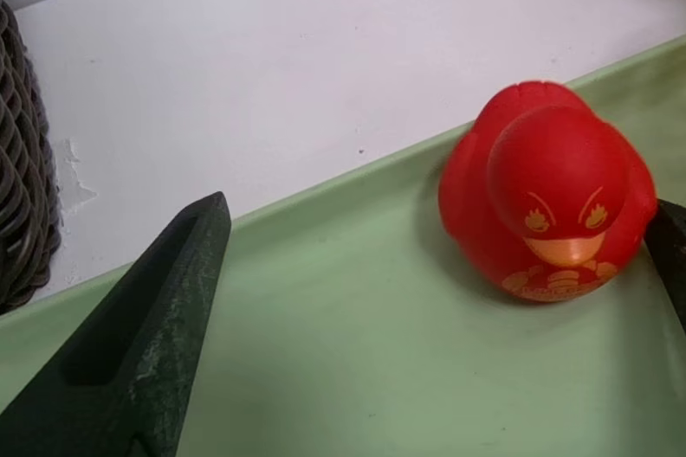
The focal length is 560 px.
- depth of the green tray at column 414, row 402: 0.12 meters
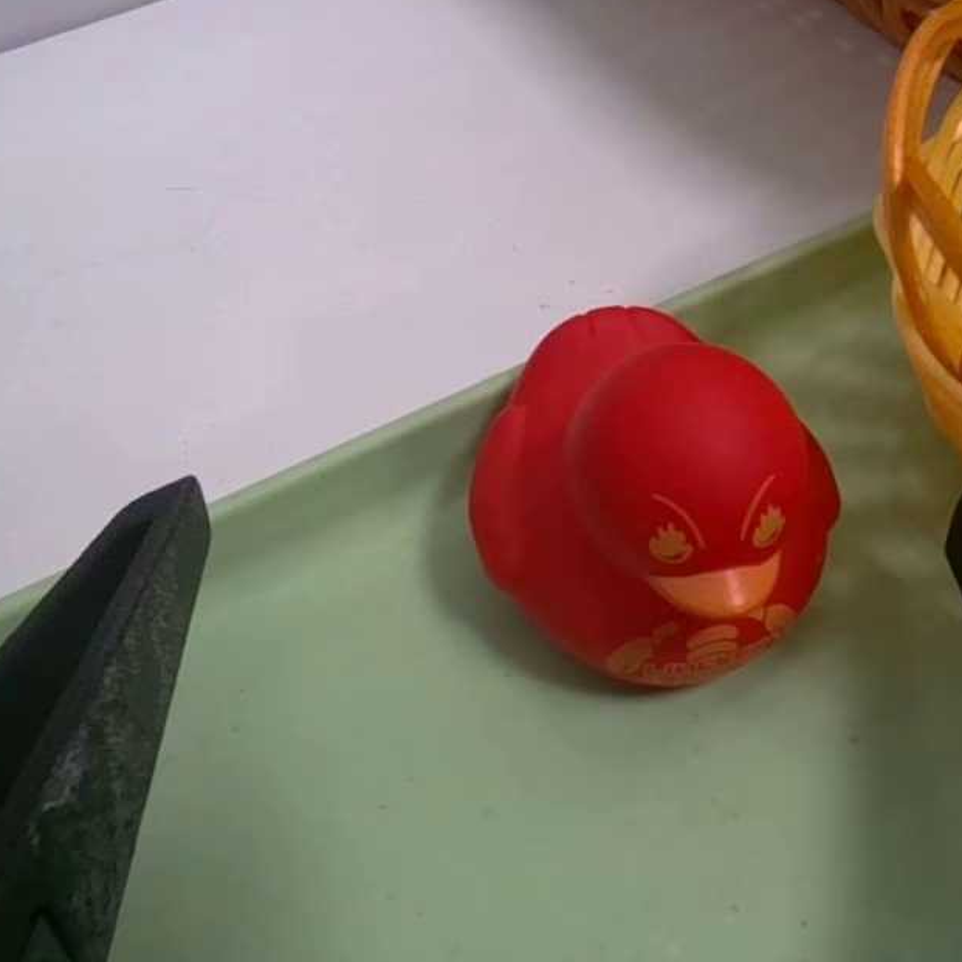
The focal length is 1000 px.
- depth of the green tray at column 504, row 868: 0.12 meters
